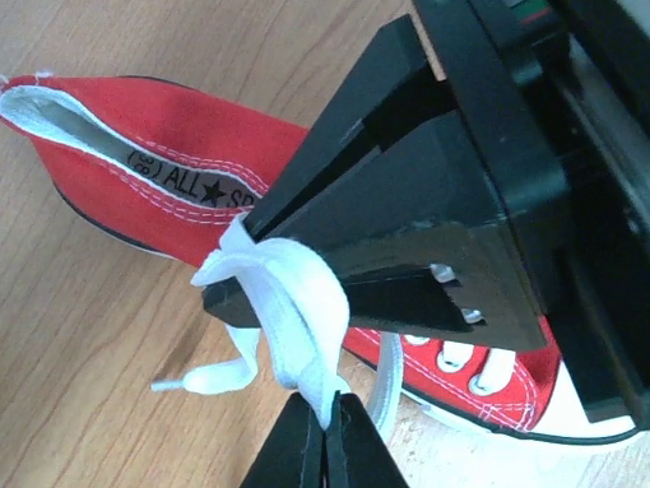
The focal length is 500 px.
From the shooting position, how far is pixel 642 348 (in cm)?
7.6

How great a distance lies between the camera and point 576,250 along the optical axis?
0.280 ft

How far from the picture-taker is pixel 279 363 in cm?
8.9

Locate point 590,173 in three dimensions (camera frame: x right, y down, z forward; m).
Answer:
(0.039, -0.010, 0.074)

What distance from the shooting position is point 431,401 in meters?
0.182

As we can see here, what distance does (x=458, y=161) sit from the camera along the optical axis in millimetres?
75

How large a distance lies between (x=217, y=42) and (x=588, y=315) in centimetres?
19.5

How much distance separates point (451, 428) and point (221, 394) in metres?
0.099

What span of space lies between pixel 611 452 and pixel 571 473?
21 mm

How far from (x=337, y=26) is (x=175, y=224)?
0.136 m

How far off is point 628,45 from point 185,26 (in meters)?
0.200

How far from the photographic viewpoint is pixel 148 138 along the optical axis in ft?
0.533

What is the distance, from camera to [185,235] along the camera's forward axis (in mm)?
153

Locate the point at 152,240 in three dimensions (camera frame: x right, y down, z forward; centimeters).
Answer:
(-5.7, -0.1, 16.3)

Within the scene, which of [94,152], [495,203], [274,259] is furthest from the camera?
[94,152]

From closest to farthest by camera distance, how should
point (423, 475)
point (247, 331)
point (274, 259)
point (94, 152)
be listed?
point (274, 259) → point (94, 152) → point (247, 331) → point (423, 475)

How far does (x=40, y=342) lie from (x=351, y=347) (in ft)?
0.406

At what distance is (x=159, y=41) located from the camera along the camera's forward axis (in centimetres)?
22.0

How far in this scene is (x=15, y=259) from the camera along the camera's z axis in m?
0.199

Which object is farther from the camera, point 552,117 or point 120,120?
point 120,120

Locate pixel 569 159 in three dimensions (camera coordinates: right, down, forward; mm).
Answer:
(37, -13, 75)

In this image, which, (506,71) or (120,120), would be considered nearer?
(506,71)
